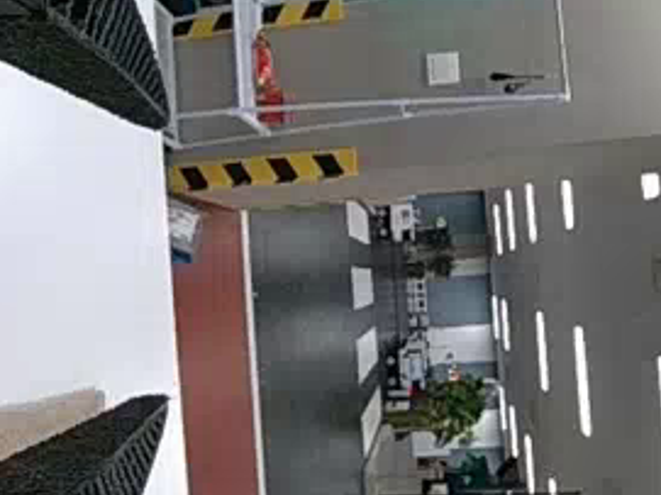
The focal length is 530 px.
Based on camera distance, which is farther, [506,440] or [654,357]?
[506,440]

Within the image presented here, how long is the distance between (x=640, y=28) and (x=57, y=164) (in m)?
2.13

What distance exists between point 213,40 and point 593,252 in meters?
4.42

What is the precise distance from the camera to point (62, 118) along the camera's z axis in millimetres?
430

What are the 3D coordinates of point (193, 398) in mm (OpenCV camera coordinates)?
(-591, 663, 2351)

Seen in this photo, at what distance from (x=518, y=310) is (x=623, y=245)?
12.666 ft

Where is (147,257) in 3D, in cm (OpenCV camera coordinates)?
(-17.6, 1.0, 53.0)

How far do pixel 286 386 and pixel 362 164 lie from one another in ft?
6.96

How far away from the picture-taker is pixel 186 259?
2.17 meters

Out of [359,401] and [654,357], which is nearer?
[654,357]

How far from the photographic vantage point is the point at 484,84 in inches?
78.43

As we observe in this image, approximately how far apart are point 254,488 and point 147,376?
107.73 inches

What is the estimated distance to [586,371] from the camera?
5720 millimetres

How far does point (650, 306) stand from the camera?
12.677ft

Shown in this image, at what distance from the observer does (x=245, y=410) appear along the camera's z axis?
2925mm

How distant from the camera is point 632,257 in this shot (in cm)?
413.6

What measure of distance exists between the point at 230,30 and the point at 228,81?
21.2 centimetres

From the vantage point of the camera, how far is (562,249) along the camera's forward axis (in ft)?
21.40

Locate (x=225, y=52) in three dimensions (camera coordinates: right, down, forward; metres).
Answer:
(-0.418, -0.789, 2.201)

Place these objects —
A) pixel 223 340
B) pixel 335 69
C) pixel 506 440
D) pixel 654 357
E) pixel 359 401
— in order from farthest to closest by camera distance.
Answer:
pixel 506 440 > pixel 359 401 > pixel 654 357 > pixel 223 340 > pixel 335 69

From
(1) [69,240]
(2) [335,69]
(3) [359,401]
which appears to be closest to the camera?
(1) [69,240]

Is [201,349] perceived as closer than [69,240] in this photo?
No

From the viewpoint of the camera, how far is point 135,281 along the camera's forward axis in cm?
50.8
